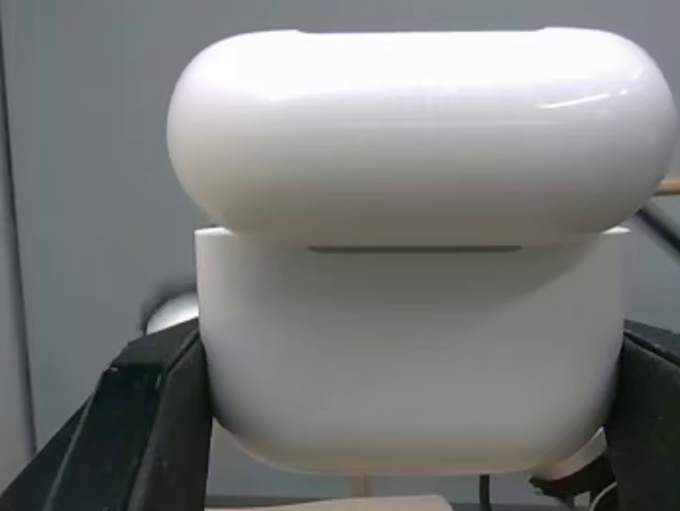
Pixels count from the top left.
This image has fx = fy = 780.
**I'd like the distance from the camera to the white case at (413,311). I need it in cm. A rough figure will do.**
About 9 centimeters.

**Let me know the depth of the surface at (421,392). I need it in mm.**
About 87 millimeters.

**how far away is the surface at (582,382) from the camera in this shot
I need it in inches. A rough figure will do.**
About 3 inches.

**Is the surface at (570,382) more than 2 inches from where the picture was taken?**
Yes.

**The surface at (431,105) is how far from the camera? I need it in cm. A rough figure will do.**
About 7 centimeters.

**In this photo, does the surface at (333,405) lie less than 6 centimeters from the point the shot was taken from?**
No.

